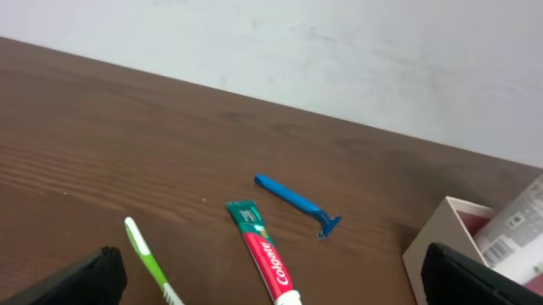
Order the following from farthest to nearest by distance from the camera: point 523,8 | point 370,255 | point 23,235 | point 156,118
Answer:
1. point 523,8
2. point 156,118
3. point 370,255
4. point 23,235

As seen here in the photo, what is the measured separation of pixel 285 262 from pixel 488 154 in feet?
1.912

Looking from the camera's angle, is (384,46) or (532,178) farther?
(532,178)

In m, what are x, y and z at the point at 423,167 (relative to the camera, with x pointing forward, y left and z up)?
(0.549, -0.263, -0.027)

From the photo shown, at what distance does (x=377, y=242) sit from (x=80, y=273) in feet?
1.124

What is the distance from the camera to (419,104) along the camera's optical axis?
2.003 feet

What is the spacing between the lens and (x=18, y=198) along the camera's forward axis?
0.939 ft

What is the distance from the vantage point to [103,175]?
1.110 feet

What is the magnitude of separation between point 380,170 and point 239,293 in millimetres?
325

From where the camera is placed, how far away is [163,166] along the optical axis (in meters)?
0.378

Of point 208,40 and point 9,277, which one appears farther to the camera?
point 208,40

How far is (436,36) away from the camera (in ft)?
1.775

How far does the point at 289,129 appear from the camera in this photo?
0.543m

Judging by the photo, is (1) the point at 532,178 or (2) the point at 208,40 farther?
(1) the point at 532,178

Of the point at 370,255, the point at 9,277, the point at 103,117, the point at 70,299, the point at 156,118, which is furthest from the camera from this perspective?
the point at 156,118

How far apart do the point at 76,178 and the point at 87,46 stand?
13.99 inches

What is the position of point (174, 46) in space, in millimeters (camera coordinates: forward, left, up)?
(564, 177, 191)

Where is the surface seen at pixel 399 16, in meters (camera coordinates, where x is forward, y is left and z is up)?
(0.526, -0.213, 0.228)

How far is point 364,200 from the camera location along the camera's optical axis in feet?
1.394

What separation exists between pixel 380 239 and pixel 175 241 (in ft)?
0.753

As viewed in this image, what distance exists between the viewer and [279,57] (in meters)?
0.570

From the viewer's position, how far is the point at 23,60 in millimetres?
506

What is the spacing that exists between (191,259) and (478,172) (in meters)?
0.558
